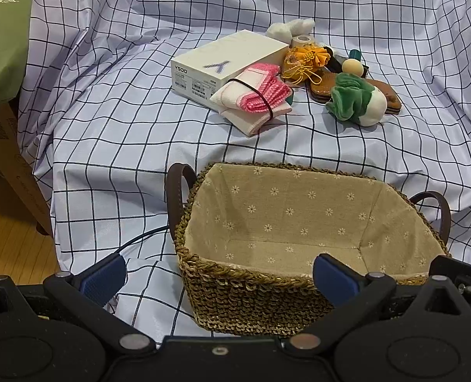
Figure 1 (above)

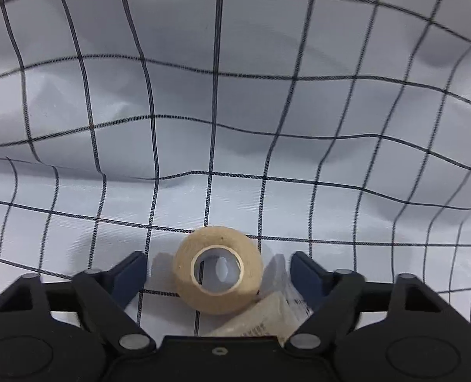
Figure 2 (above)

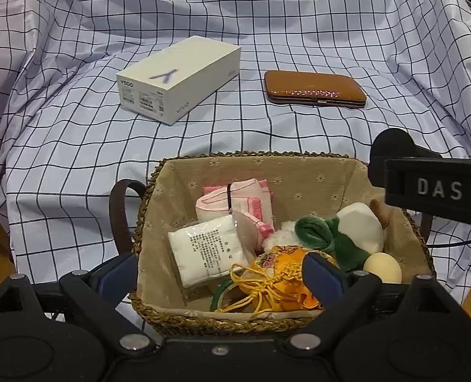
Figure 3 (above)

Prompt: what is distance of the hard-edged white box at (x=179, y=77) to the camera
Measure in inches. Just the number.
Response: 13.0

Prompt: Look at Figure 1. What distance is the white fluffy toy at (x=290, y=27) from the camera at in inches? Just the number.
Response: 19.9

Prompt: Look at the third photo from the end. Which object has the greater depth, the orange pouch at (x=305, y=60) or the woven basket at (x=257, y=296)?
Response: orange pouch

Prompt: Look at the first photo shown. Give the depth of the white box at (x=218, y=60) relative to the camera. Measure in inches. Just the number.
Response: 14.6

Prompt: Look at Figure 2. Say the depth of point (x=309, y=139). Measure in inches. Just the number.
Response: 6.4

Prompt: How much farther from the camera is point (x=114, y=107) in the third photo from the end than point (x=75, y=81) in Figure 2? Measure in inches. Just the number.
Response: 10.1

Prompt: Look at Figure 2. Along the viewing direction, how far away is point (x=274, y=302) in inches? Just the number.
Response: 5.8

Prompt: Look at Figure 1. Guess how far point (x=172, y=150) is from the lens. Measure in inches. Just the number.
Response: 13.0

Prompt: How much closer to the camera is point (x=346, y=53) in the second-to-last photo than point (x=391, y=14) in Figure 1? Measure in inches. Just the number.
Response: 14.0

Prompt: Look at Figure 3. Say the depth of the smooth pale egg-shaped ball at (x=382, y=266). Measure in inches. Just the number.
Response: 8.2

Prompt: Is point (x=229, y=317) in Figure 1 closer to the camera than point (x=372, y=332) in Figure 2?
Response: no

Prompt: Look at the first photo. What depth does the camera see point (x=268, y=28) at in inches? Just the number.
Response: 20.1

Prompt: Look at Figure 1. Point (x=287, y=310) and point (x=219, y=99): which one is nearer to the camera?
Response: point (x=287, y=310)

